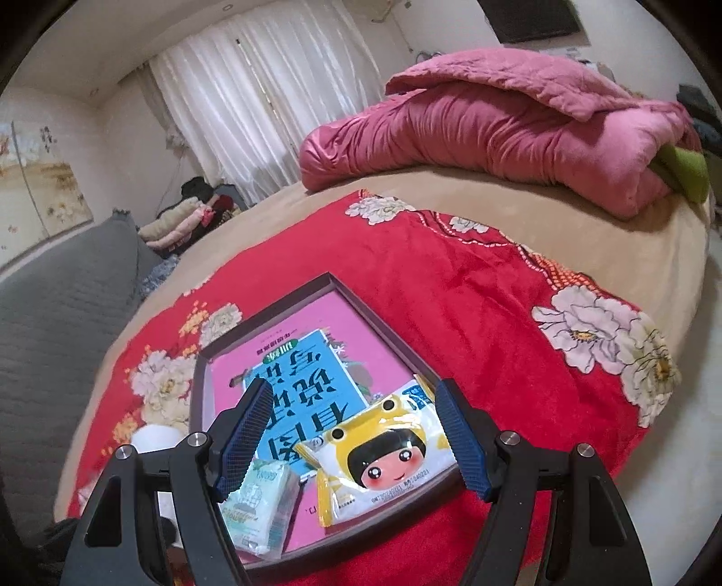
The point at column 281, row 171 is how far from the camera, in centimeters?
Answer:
256 cm
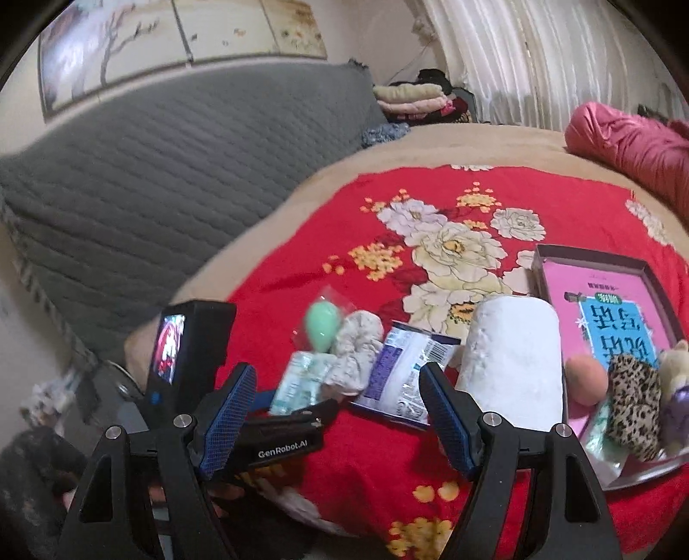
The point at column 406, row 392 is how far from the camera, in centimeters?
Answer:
21 cm
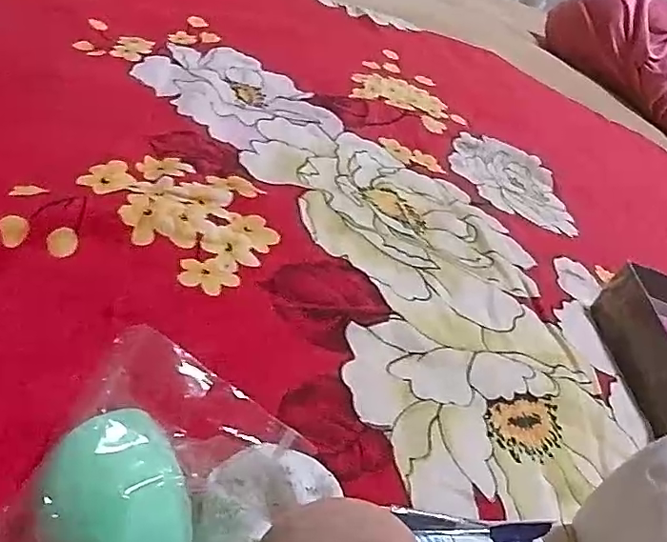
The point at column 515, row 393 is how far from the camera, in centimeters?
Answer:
24 cm
